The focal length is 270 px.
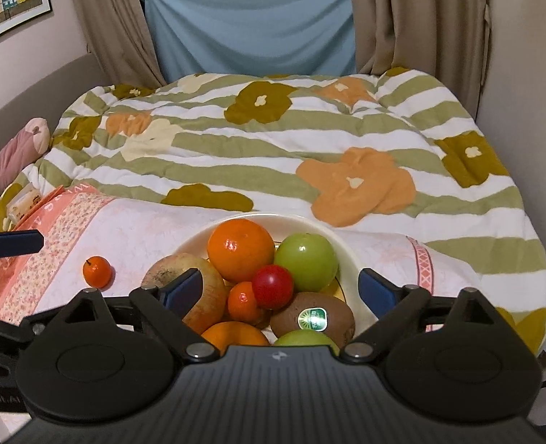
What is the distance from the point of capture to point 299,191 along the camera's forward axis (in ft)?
1.944

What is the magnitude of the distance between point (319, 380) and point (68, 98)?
1666 millimetres

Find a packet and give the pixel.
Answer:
(24, 206)

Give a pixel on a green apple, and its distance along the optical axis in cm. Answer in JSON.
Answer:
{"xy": [307, 262], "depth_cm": 21.1}

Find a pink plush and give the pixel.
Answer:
[14,156]

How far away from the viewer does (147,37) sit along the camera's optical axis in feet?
3.729

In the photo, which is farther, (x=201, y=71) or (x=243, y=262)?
(x=201, y=71)

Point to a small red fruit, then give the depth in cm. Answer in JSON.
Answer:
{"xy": [273, 286], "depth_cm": 19.3}

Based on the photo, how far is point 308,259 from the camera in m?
0.211

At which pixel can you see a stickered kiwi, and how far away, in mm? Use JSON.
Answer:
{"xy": [312, 318], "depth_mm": 183}

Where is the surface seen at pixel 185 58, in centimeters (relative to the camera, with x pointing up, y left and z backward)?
(95.5, 52.5, -132.4)

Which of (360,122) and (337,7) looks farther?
(337,7)

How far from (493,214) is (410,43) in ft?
2.541

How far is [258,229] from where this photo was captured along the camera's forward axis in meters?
0.242

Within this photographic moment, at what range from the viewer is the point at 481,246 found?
1.298 feet

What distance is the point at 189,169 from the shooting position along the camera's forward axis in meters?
0.731

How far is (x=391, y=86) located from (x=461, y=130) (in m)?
0.343

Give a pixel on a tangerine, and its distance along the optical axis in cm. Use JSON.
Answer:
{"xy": [244, 302], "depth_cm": 20.6}

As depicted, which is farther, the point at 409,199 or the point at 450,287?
the point at 409,199

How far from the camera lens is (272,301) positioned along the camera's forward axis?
194 mm

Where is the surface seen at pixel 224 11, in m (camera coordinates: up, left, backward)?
(1.089, 0.260, -1.077)

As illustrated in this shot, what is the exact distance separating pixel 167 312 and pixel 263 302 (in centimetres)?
12.7

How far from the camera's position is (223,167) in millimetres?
692
